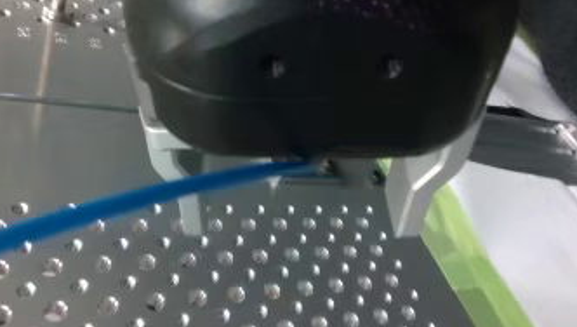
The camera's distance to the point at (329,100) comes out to 85 millimetres.
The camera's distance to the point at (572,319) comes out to 361 millimetres.
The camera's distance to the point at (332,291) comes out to 274 millimetres.
